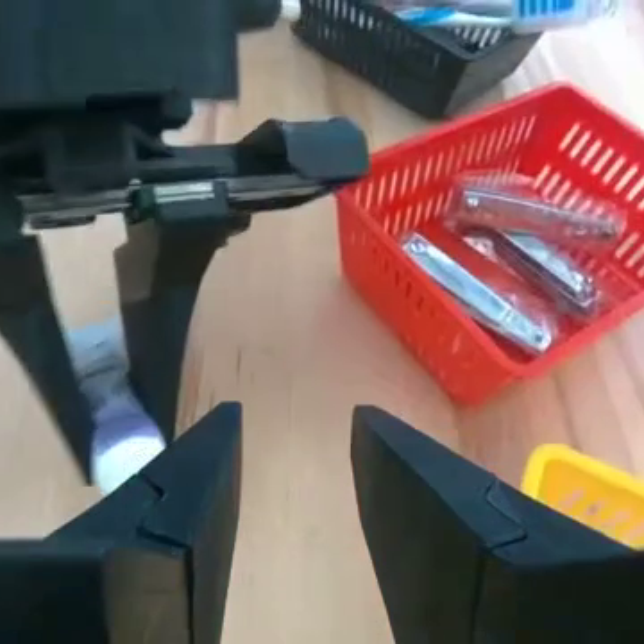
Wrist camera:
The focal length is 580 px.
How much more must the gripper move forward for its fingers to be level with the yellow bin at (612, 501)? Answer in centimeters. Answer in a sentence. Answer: Along the gripper's pointing direction, the yellow bin at (612, 501) lies ahead of the fingertips by 4.9 centimeters.
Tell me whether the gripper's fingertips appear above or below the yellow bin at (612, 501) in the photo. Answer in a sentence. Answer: The gripper's fingertips appear above the yellow bin at (612, 501) in the photo.
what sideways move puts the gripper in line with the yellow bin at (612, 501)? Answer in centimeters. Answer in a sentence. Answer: The horizontal offset in the image from the tool tip to the yellow bin at (612, 501) is 9.8 centimeters to the right.
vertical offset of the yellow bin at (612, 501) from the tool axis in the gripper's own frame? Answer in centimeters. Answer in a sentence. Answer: The up/down offset of the yellow bin at (612, 501) from the tool axis, in the tool frame, is 5.6 centimeters down.
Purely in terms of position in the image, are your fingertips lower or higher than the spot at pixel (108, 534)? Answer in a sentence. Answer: The fingertips are higher in the image.
